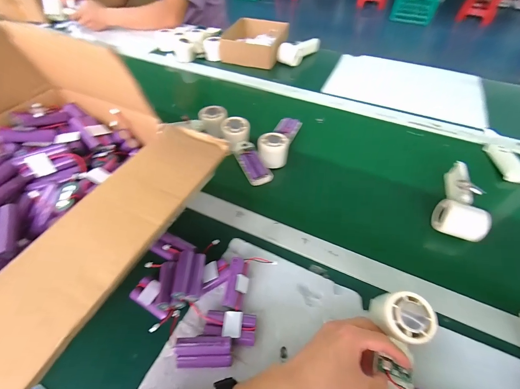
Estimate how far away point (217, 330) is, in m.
0.316
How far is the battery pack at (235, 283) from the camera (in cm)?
35.4
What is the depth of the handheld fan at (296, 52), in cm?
83.6
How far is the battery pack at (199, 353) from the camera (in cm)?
30.8
